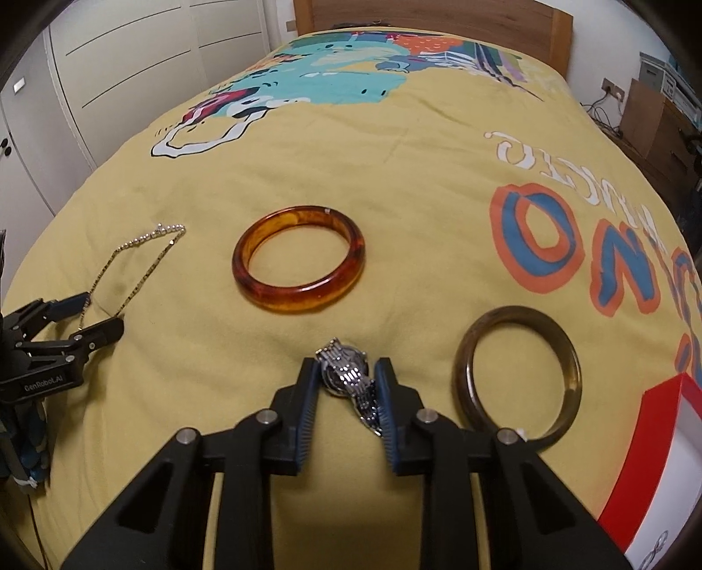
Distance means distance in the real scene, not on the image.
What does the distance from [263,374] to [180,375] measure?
0.163 ft

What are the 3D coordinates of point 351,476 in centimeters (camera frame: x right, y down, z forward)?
(0.2, 7.3, 9.1)

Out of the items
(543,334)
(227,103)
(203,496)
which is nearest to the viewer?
(203,496)

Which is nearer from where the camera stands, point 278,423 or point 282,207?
point 278,423

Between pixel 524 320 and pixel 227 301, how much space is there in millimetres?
160

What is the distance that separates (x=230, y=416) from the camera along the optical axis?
0.107 m

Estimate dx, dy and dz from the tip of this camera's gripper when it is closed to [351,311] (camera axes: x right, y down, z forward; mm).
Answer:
(1, -29, 1)

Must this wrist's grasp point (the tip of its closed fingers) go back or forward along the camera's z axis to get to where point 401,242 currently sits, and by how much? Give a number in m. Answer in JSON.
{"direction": "forward", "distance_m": 0.021}

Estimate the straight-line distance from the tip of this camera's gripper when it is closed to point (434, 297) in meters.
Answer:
0.055

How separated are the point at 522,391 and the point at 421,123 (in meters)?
0.284

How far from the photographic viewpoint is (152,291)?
15.1cm

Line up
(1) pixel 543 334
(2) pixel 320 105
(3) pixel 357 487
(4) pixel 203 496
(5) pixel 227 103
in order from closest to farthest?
(4) pixel 203 496 < (3) pixel 357 487 < (1) pixel 543 334 < (2) pixel 320 105 < (5) pixel 227 103

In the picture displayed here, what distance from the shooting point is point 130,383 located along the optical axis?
11.8 cm

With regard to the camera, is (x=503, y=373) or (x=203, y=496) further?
(x=503, y=373)

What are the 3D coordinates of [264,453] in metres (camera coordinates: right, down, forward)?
(-0.023, 0.045, 0.065)

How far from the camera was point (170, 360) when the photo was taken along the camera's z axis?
0.124 m

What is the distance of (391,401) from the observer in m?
0.087

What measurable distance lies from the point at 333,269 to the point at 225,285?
0.209 ft

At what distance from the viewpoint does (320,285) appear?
5.07 inches

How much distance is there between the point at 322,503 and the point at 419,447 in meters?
0.053

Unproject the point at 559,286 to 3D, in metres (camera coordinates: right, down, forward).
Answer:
(0.130, -0.005, 0.128)

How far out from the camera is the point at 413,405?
85mm

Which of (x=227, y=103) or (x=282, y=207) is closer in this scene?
(x=282, y=207)

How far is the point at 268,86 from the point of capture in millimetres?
425

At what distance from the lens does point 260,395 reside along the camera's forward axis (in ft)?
0.366

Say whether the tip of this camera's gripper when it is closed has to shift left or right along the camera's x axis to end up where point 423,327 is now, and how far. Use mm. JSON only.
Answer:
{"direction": "right", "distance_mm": 35}

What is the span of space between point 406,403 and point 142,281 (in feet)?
0.628
